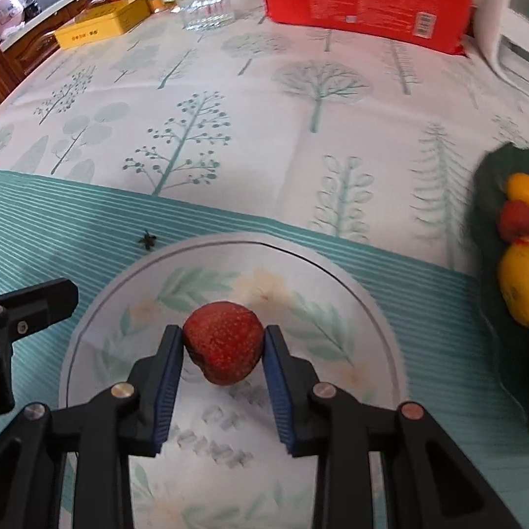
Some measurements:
Question: Can you tell how far the red strawberry near (222,334) is from the camera?
Answer: about 10.8cm

Question: Determine the physical width of the red strawberry near (222,334).
Answer: about 3.0cm

